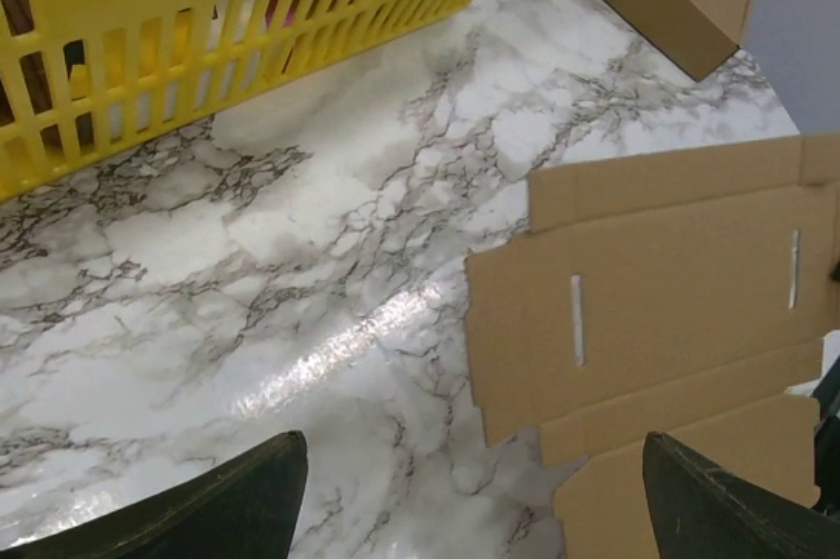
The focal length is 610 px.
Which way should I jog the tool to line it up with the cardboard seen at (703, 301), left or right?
Right
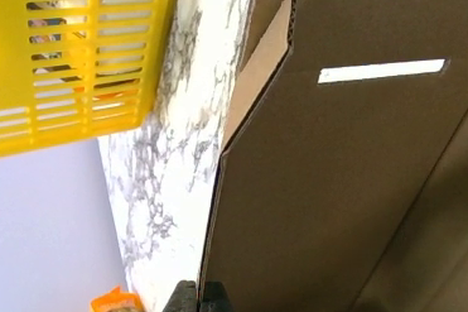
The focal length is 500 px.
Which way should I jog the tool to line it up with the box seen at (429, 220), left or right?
Right
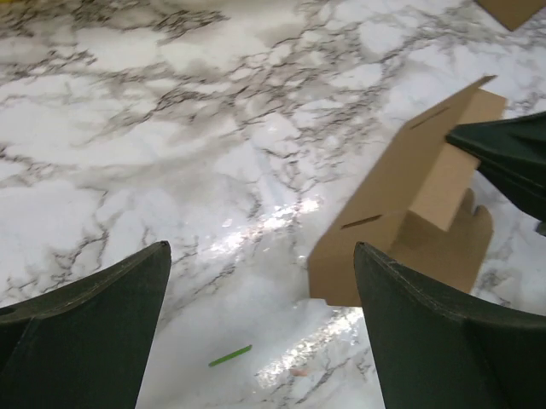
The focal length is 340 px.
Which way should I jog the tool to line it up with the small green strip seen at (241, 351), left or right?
Left
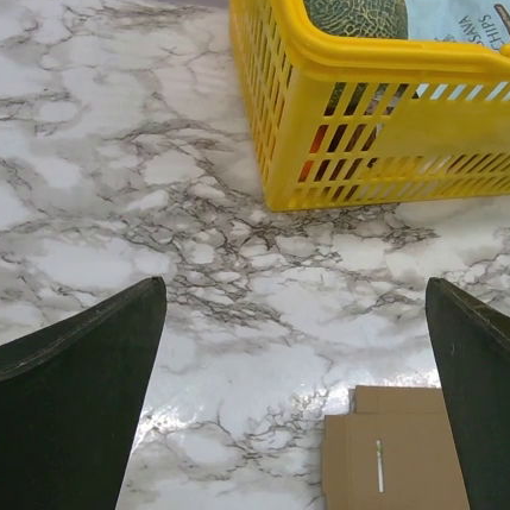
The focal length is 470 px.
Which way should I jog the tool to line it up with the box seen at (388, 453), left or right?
Right
